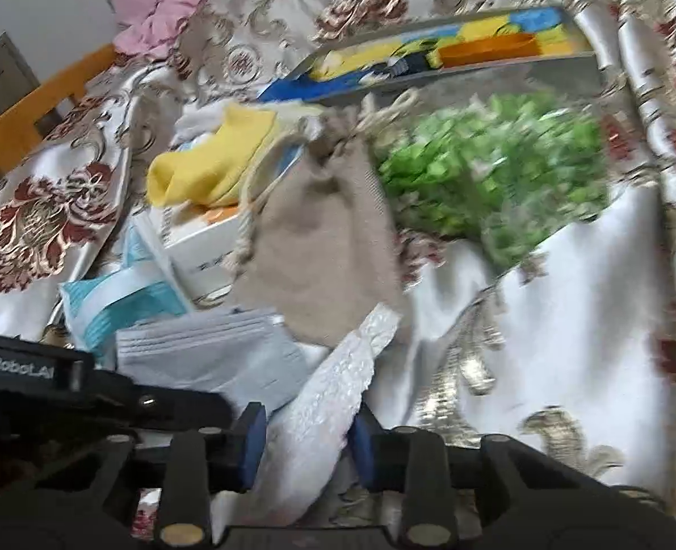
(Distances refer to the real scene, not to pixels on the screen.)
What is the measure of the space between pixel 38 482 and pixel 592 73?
392 millimetres

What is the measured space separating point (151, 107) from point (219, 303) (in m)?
0.39

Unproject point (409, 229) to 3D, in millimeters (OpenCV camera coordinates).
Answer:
(45, -29, 264)

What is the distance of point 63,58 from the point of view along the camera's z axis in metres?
1.18

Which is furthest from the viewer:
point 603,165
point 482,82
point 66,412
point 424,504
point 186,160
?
point 482,82

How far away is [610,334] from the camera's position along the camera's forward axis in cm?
16.1

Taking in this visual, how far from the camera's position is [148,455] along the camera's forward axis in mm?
81

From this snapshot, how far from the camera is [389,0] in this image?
1.858 ft

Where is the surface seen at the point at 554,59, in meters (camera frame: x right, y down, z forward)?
(0.173, -0.173, 0.270)

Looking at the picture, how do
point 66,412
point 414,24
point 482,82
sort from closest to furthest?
point 66,412 < point 482,82 < point 414,24

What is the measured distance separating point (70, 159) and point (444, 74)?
1.349 ft

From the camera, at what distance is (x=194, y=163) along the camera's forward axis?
243 mm

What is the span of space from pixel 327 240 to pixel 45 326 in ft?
0.76

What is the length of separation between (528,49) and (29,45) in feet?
5.67

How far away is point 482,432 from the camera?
0.15 meters

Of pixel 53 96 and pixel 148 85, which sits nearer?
pixel 148 85

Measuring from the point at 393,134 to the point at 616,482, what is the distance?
22.2 cm

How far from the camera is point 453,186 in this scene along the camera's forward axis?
232mm

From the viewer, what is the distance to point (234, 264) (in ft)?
0.77

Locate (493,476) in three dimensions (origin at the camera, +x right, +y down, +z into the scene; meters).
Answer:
(0.031, 0.039, 0.072)

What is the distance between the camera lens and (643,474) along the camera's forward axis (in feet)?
0.37

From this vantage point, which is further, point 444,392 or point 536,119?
point 536,119

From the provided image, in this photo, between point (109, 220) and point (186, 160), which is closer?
point (186, 160)
